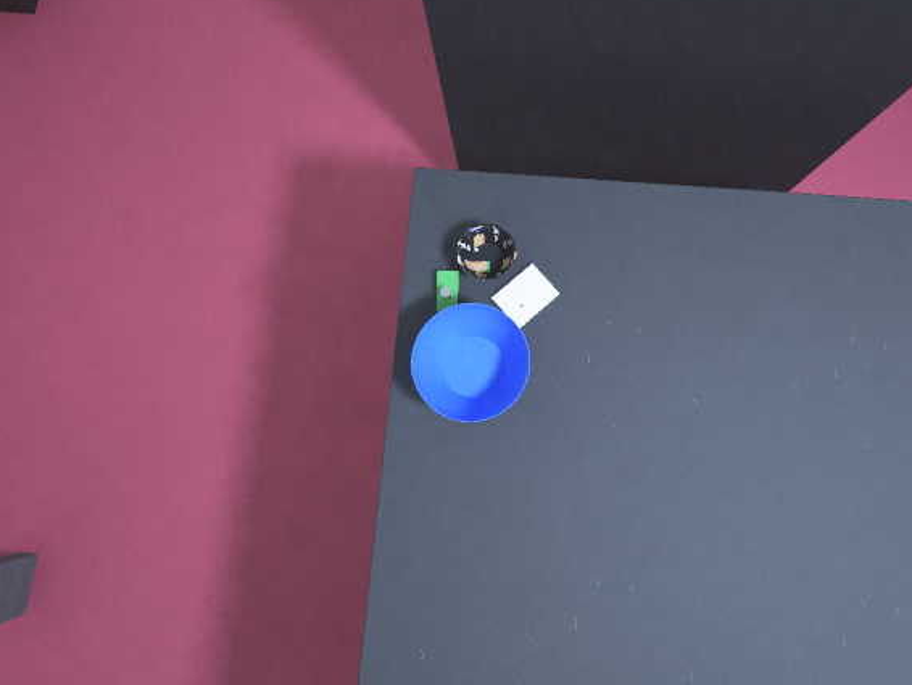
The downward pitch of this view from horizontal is 81°.
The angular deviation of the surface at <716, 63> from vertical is 0°.
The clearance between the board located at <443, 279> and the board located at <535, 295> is 5 centimetres.
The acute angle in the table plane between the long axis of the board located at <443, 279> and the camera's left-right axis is 90°.
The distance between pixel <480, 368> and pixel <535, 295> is 15 centimetres.
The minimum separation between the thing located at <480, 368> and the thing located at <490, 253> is 5 centimetres.
